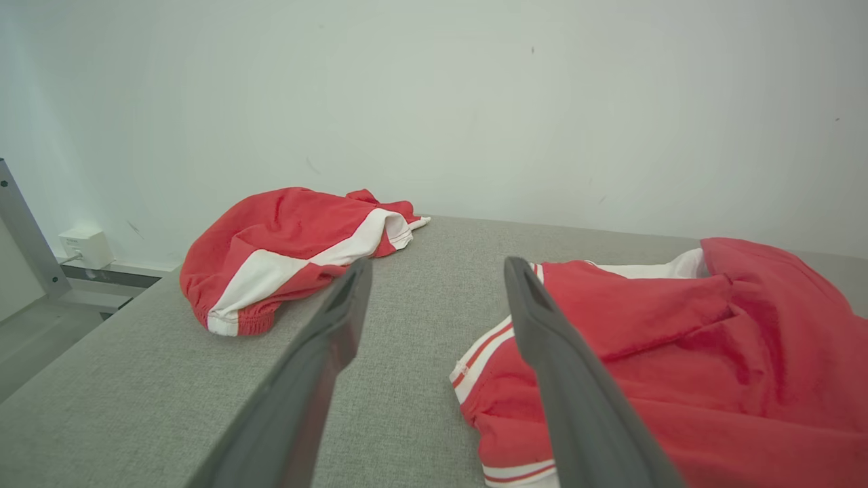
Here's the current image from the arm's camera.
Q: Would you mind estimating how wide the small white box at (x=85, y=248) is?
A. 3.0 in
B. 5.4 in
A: A.
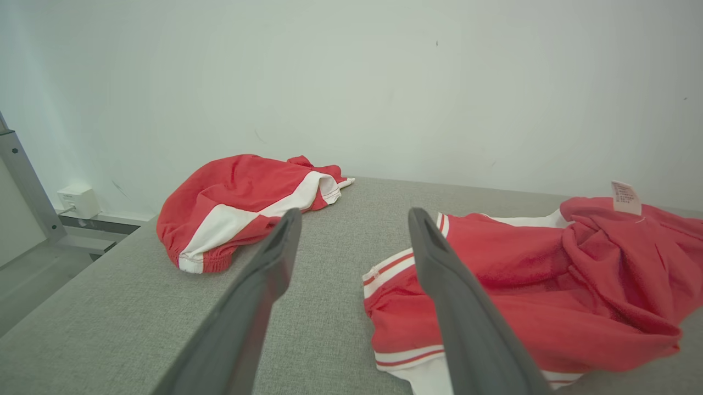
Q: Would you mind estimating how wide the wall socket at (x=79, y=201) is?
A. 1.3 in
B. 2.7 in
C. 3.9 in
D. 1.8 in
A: C.
